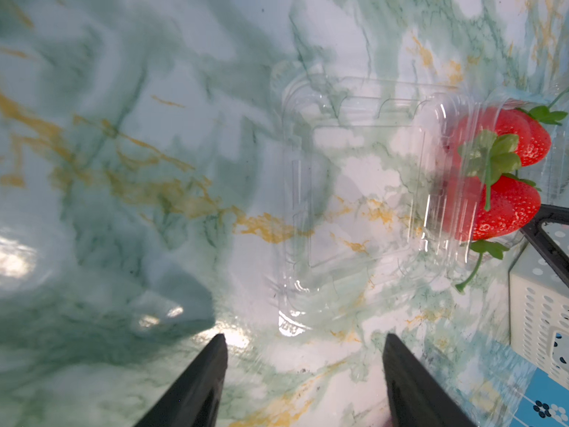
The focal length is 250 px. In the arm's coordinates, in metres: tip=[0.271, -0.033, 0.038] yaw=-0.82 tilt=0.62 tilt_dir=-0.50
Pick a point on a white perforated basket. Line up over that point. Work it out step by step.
White perforated basket: pixel (559, 333)
Where the gripper would land: (267, 307)
Gap right in the image ≈ 0.338 m
Gap up in the image ≈ -0.139 m
Image right, in the arm's axes = (cos(yaw), sin(yaw)) = (cos(-0.82), sin(-0.82)) = (0.682, -0.731)
Image up, in the arm's axes = (-sin(yaw), cos(yaw)) = (0.731, 0.682)
Move = gap right · image right + gap up · image up = 0.338 · (0.682, -0.731) + (-0.139) · (0.731, 0.682) = (0.129, -0.342) m
Target = tip + move = (0.271, -0.033) + (0.129, -0.342) = (0.400, -0.375) m
Distance to move = √(0.129² + (-0.342)²) = 0.366 m
Lined up to begin with (within 0.02 m)? 0.366 ≥ 0.02, so no
